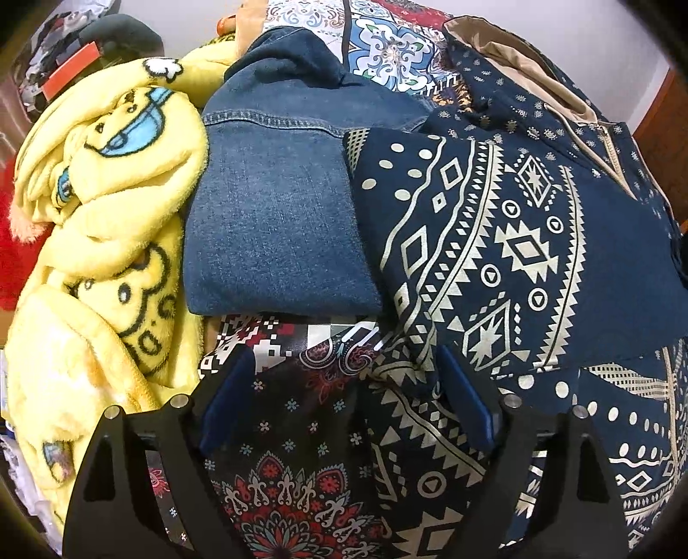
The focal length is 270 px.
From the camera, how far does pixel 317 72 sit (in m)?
0.197

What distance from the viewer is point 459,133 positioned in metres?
0.159

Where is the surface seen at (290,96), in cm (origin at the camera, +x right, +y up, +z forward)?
(-4.7, 15.6, 18.4)

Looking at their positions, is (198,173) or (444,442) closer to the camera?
(444,442)

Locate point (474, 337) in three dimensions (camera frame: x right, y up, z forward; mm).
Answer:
(57, -26, 105)

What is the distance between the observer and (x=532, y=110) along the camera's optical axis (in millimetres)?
174

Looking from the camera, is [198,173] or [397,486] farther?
[198,173]

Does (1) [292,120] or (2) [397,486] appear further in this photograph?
(1) [292,120]

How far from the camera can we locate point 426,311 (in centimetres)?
10.6

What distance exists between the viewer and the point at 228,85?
16.3cm

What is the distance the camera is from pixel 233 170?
5.43 inches

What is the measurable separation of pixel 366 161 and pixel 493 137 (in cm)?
11.2

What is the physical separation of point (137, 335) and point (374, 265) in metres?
0.137

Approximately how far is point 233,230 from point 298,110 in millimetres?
124

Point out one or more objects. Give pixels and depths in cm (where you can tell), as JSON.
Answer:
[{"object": "large navy jacket", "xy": [495, 241], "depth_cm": 11.5}, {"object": "crumpled yellow fleece blanket", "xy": [108, 258]}, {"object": "patterned bedspread", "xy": [301, 473], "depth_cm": 9.6}]

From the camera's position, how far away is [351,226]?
0.134m

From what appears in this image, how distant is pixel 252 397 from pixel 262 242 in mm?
82

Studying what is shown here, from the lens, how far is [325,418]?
11.3 centimetres
